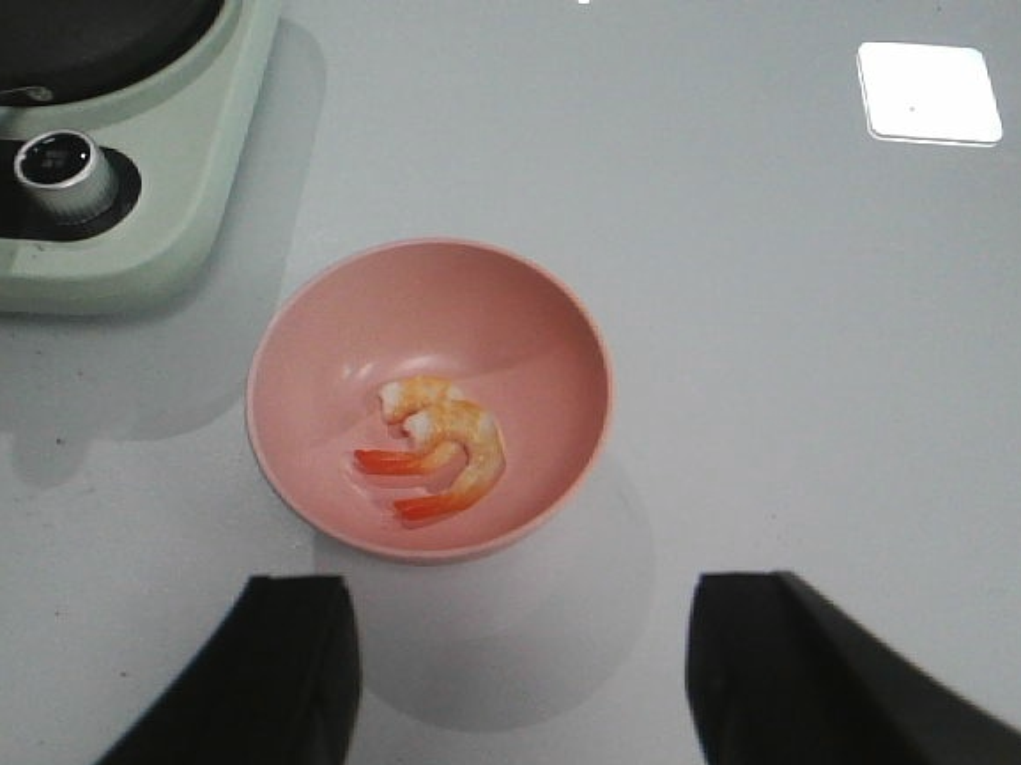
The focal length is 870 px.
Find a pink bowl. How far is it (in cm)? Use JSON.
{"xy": [469, 314], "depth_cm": 36.9}
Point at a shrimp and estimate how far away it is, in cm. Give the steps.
Position in the image: (462, 424)
Endpoints: (410, 417), (471, 506)
Apparent size = √((471 - 410)² + (506 - 417)²) = 108 px
Real size ≈ 4.4 cm
Depth = focal length × real size / apparent size = 870 × 4.4 / 108 = 35.4 cm
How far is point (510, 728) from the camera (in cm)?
32.3
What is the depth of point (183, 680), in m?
0.09
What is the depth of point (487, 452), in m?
0.36
